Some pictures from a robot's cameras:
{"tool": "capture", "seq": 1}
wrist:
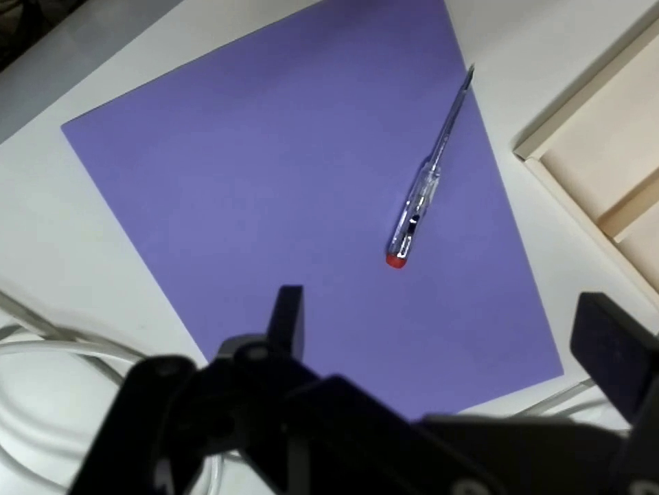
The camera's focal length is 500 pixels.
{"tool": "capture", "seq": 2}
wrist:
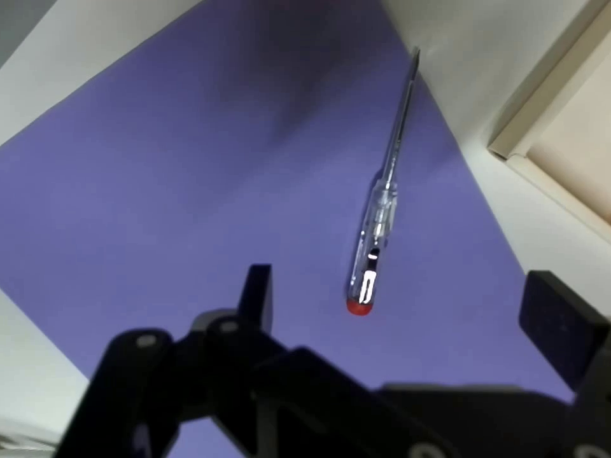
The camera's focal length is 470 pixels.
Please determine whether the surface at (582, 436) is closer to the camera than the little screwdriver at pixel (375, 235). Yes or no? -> yes
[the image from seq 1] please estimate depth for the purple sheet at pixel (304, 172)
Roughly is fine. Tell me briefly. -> It's about 35 centimetres away.
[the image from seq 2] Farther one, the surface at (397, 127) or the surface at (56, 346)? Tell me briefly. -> Looks like the surface at (56, 346).
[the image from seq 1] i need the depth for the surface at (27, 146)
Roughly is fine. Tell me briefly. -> Somewhere near 35 centimetres.
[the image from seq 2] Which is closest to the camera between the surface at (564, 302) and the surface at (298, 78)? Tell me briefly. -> Looks like the surface at (564, 302).
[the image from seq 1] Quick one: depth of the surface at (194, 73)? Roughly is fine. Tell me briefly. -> 33 centimetres.
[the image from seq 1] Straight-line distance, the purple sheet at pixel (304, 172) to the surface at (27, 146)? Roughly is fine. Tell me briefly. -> Straight line: 19 centimetres.
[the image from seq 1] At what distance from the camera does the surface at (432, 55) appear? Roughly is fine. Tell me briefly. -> The surface at (432, 55) sits about 32 centimetres away.
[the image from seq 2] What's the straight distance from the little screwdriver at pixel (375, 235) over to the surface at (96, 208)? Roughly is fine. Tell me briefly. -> About 15 centimetres.
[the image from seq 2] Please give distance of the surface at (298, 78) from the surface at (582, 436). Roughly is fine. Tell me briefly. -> Approximately 20 centimetres.
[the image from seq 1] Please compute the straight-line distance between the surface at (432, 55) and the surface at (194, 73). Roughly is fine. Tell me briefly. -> About 15 centimetres apart.
